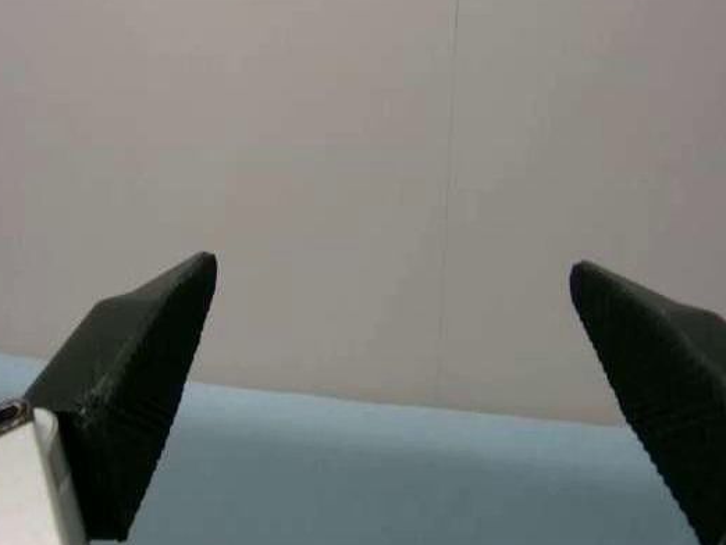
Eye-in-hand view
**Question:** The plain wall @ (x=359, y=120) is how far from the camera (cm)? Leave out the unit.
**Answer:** 80.1

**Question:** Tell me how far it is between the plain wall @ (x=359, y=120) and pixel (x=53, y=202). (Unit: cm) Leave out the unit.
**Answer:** 59.3

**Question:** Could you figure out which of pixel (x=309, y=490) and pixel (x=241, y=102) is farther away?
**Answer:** pixel (x=241, y=102)

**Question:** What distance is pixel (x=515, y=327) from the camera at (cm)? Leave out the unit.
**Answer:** 80.8

